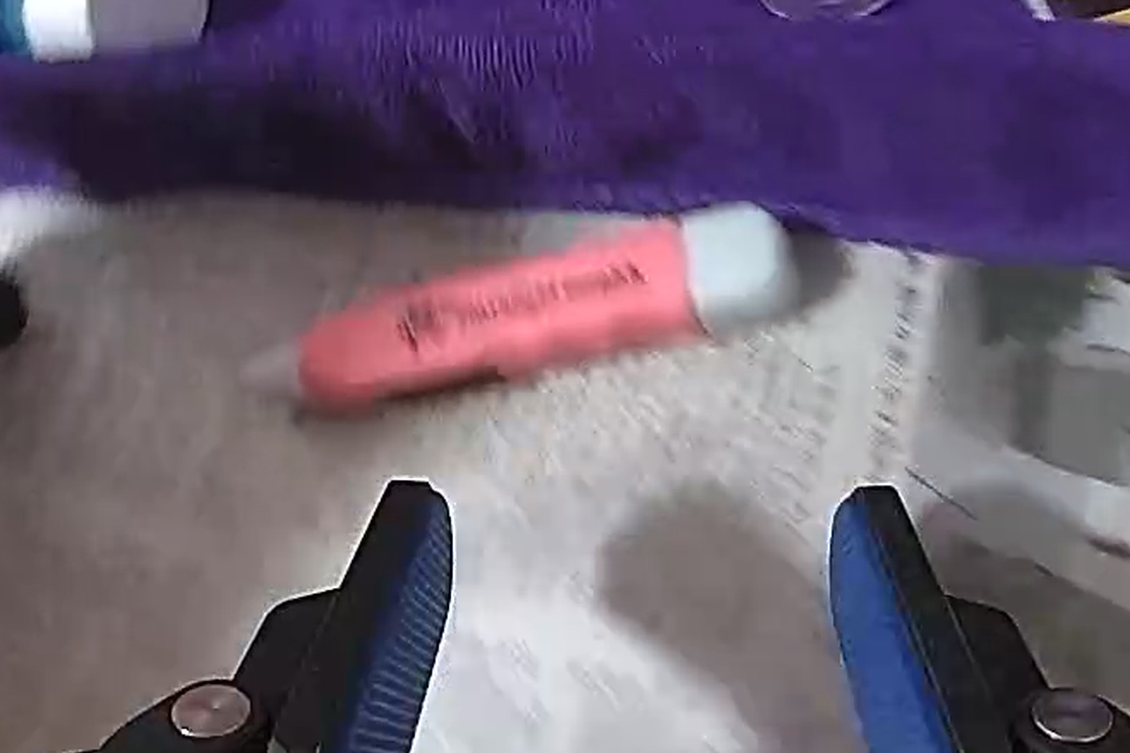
[request] How wide is the pink highlighter at pixel <721, 271>, so I know how far to open the claw? Use mm. Tell me briefly.
[reply] Somewhere near 17 millimeters.
[request] Checking: how far is the pink highlighter at pixel <721, 271> from my camera right now? Use mm. Tell me briefly.
[reply] It's about 148 millimeters away.
